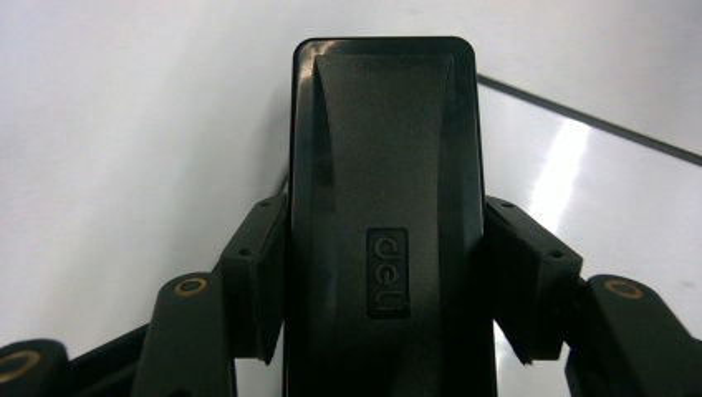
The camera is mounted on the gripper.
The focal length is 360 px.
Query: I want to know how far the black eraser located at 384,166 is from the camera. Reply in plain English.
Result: In camera coordinates, the black eraser located at 384,166 has a depth of 3.2 inches.
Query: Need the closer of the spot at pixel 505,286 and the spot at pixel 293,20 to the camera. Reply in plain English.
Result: From the camera's viewpoint, the closer of the spot at pixel 505,286 and the spot at pixel 293,20 is the spot at pixel 505,286.
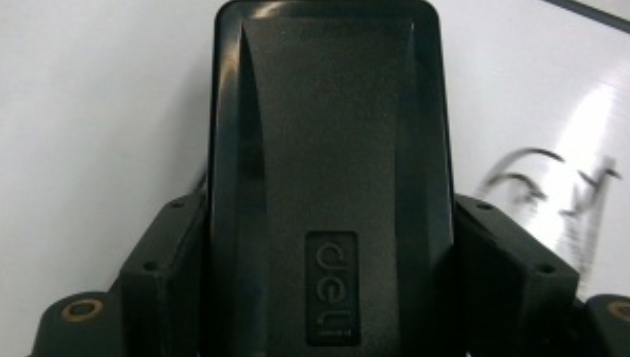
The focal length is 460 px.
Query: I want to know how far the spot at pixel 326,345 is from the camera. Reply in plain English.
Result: In camera coordinates, the spot at pixel 326,345 has a depth of 2.8 inches.
